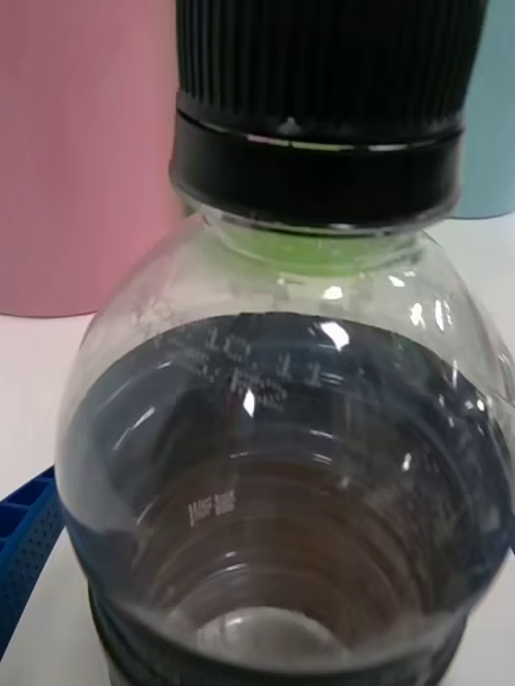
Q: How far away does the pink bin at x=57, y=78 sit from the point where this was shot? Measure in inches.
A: Roughly 9.6 in from the viewpoint.
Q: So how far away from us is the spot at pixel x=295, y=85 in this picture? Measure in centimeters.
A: The spot at pixel x=295, y=85 sits about 7.2 cm away.
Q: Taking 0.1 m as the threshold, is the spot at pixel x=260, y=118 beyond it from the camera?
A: no
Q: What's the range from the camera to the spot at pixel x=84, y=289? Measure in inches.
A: The camera is 12.2 in from the spot at pixel x=84, y=289.
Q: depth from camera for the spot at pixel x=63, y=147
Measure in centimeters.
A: I'd estimate 26.2 cm.
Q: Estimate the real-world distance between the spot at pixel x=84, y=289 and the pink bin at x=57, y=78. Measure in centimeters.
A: Estimated: 11.1 cm.
